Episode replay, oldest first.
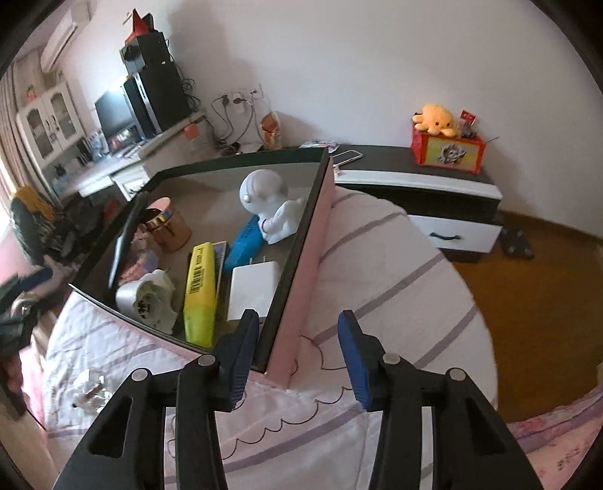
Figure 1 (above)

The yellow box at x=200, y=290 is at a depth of 16.7cm.
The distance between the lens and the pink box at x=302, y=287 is 15.6cm.
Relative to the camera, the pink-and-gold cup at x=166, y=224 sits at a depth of 22.9cm.
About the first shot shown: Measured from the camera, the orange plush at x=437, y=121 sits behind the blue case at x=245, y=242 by 46.3cm.
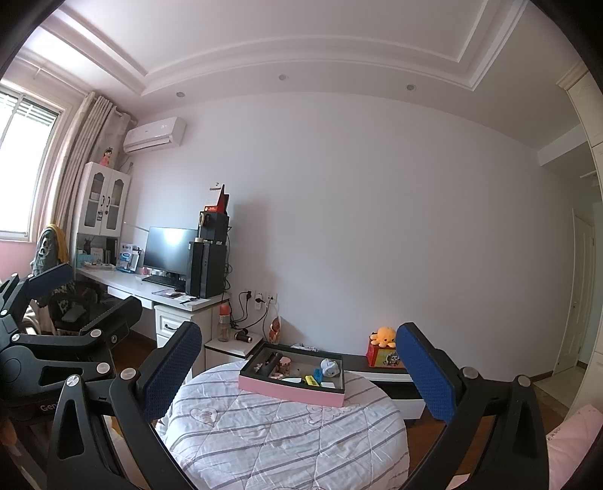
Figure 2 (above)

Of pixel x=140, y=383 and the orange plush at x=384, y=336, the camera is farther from the orange plush at x=384, y=336.
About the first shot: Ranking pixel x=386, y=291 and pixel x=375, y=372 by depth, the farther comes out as pixel x=386, y=291.
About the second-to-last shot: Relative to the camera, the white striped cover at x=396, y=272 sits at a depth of 18.1cm.
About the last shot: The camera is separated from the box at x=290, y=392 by 52.2cm.
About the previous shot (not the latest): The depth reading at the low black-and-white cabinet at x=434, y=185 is 74.2cm.
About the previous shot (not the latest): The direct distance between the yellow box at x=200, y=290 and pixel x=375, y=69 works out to 110.4cm.
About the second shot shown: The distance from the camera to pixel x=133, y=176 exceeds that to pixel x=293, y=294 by 31.7cm.
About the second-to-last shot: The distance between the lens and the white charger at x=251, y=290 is 16.9cm.
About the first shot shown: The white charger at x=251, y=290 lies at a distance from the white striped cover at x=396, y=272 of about 11.8cm.
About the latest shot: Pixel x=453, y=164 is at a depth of 152.3cm.
